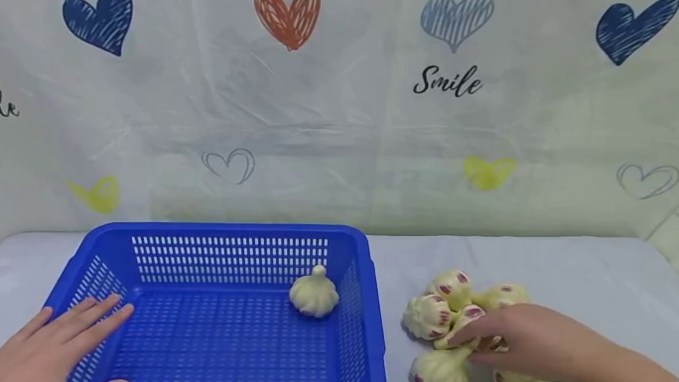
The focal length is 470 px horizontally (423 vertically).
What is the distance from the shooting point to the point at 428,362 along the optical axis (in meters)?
0.50

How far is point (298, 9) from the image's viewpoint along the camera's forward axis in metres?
0.56

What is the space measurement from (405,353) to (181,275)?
314 mm

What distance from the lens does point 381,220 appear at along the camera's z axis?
79.0 cm

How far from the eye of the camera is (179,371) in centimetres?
51.9

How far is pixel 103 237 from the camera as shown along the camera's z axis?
0.56 meters

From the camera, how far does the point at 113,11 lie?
21.56 inches

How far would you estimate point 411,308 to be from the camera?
1.882 feet

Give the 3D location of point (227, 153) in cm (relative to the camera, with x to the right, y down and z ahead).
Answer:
(-16.7, -6.1, 69.4)

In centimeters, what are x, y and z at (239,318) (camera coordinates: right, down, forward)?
(-12.9, 18.4, 58.4)

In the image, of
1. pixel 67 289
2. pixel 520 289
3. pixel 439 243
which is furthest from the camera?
pixel 439 243

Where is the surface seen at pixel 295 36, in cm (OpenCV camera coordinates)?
(-5.4, -20.5, 58.0)

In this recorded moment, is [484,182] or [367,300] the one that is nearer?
[367,300]

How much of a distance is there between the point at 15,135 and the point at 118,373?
1.119ft

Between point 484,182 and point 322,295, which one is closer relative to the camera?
point 322,295

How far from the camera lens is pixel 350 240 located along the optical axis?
0.57 m

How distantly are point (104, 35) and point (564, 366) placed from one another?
62.3cm

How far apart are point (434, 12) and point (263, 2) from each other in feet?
0.65

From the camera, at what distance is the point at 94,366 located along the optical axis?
0.50 metres

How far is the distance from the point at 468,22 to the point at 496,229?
384 mm

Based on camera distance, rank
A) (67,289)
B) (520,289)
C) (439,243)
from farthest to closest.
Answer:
(439,243) → (520,289) → (67,289)

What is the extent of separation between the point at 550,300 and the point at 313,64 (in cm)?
46.7
